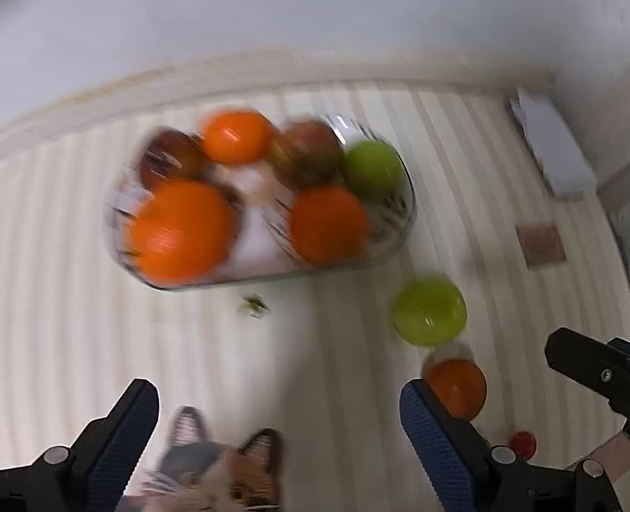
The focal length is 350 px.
Operator: Find the distance between the point at (209, 390) and the camera.
Robot: 25.3 cm.
Operator: What's the distance from my viewpoint to the loose green apple? If something is missing from the image, reply "unknown".
Robot: 24.9 cm.
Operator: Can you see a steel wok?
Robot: No.
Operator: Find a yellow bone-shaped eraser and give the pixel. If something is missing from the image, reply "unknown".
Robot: unknown
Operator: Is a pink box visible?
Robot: No.
Operator: Not the pixel distance, the real one: how far is the point at (163, 185) from the point at (233, 445)?
Robot: 20.7 cm.
